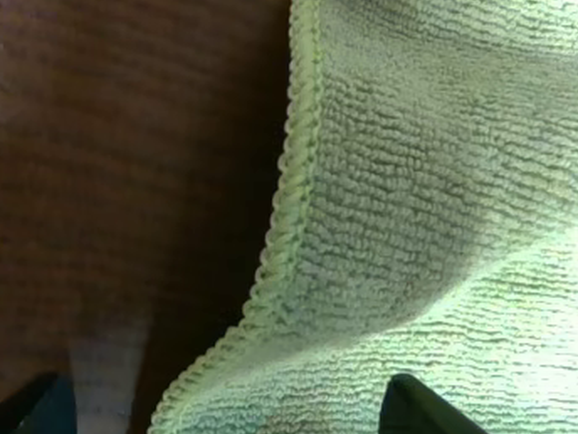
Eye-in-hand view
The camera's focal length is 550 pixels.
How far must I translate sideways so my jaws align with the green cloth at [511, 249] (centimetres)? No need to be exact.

6 centimetres right

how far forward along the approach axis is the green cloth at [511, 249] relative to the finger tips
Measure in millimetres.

approximately 27 millimetres

